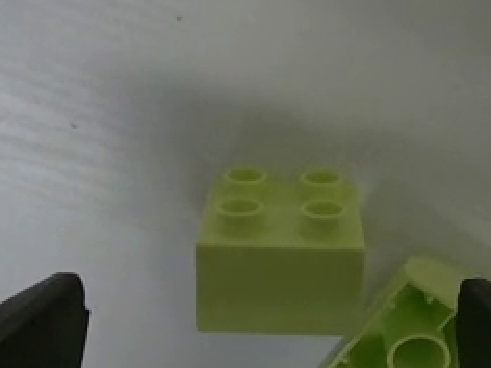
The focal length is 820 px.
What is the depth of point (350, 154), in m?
0.174
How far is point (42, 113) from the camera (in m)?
0.171
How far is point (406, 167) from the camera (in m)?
0.176
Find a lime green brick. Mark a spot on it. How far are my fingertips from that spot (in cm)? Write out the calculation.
Where the fingertips would meet: at (266, 296), depth ≈ 14.9 cm
Lime green brick: at (283, 238), depth ≈ 15.2 cm
Forward = object depth - fingertip depth = 15.2 - 14.9 = 0.3 cm
Right of the fingertips ≈ 0.3 cm
Down from the fingertips ≈ -1.0 cm
Distance = √(forward² + right² + down²) = √(0.3² + 0.3² + (-1.0)²) = 1.1 cm
